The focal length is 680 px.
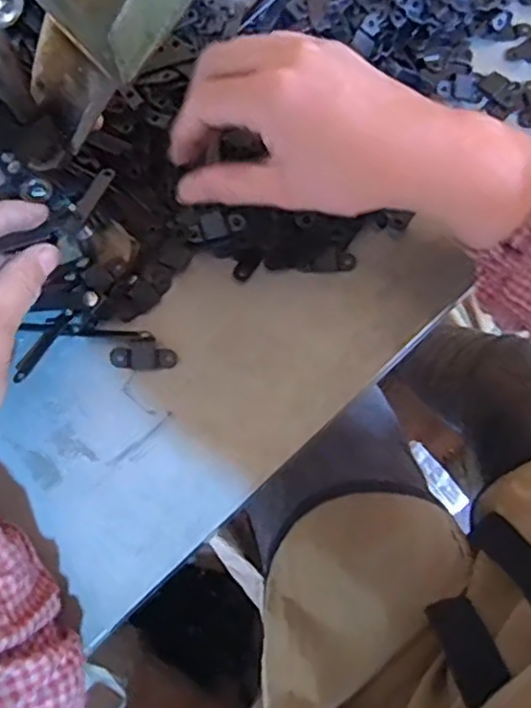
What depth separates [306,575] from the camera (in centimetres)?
51.9

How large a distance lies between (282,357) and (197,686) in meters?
0.745

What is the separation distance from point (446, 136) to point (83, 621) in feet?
0.915

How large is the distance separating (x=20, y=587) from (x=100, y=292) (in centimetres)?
14.5

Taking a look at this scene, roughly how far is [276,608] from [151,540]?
0.213 meters

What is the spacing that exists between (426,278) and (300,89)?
0.459 feet

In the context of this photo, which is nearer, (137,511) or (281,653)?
(137,511)

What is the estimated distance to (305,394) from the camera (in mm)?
361

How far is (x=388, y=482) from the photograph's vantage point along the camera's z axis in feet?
1.779

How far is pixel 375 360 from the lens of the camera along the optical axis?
0.369m

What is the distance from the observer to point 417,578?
0.506 meters

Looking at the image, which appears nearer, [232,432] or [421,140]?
[421,140]

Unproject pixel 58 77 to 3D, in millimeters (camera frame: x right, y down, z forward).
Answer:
(-79, -106, 256)

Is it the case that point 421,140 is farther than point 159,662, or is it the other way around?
point 159,662

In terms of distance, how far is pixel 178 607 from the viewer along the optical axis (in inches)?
38.62

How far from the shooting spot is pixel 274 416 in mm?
357

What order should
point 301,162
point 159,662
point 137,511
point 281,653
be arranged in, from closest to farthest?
point 301,162 < point 137,511 < point 281,653 < point 159,662

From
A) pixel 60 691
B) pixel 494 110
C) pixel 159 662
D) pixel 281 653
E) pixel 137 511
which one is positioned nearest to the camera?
pixel 60 691

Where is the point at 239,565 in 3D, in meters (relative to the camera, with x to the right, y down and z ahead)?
(-0.022, 0.176, 0.575)

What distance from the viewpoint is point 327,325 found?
0.375 m

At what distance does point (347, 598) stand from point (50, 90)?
1.300 feet

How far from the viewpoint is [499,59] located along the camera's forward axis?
0.425m

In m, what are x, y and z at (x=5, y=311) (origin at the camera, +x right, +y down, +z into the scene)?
(-0.117, -0.019, 0.307)
